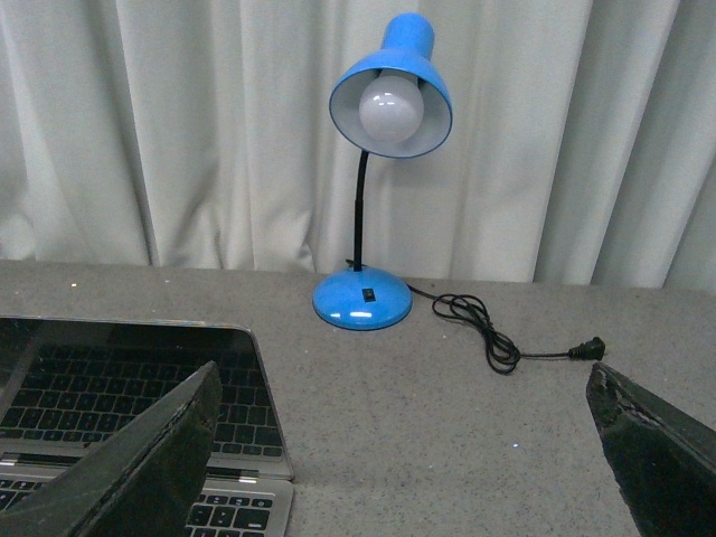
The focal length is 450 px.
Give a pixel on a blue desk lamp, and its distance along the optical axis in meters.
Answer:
[392, 110], 0.390 meters

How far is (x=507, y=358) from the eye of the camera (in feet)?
1.70

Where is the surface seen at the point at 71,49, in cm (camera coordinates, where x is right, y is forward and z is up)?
(-35.9, 54.9, 27.9)

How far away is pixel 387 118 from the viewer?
39.4 cm

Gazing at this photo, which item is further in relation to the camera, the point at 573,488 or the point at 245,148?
the point at 245,148

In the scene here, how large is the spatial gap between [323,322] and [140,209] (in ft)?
1.12

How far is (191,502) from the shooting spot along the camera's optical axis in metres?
0.09

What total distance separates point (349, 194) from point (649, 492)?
568 mm

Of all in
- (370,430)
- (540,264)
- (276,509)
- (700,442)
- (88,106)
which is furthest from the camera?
(540,264)

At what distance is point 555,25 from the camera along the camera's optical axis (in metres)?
0.51

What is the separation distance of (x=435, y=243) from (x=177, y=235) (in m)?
0.39

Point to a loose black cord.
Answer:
(492, 337)

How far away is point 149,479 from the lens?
75 mm

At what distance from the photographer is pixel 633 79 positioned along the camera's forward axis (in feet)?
1.75

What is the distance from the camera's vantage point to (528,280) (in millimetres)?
674

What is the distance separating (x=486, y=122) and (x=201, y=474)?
1.913 ft

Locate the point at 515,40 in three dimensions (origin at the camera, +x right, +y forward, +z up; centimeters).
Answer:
(18.6, 52.7, 27.8)

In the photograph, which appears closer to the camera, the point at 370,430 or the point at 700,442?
the point at 700,442

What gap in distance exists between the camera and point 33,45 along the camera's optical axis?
541 mm
